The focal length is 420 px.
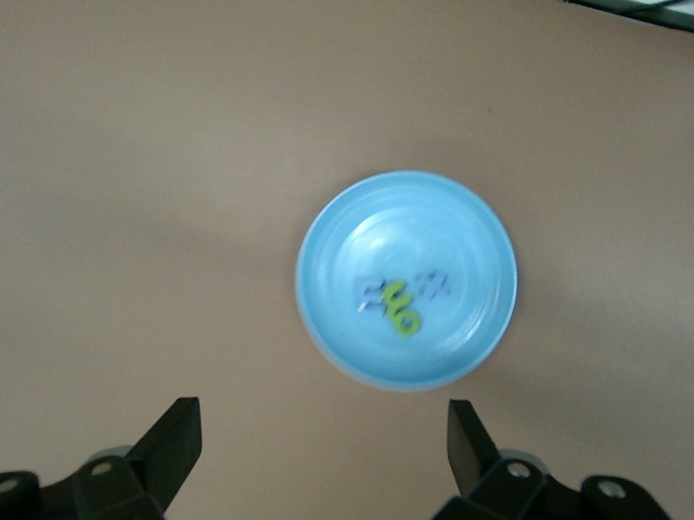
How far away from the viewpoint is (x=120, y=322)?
456 millimetres

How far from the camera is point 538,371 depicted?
0.40m

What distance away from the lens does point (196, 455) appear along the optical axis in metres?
0.15

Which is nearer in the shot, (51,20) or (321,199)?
(321,199)

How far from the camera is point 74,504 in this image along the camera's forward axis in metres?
0.10

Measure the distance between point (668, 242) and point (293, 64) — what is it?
1.264ft

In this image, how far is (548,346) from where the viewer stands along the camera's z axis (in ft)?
1.29

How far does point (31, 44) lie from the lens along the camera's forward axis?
1.474 ft

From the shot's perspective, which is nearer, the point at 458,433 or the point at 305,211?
the point at 458,433

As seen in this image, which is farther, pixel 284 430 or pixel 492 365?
pixel 284 430

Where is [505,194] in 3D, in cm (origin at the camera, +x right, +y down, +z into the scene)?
(14.4, -6.5, 39.0)

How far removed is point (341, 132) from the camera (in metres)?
0.41

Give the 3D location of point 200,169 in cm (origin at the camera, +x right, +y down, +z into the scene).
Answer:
(-15.5, -9.8, 43.1)

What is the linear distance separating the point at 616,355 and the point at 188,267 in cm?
42.8

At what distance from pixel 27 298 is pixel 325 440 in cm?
37.1

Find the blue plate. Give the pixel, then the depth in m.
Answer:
(455,228), 0.389 m

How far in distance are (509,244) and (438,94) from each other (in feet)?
0.51

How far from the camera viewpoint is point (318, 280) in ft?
1.34
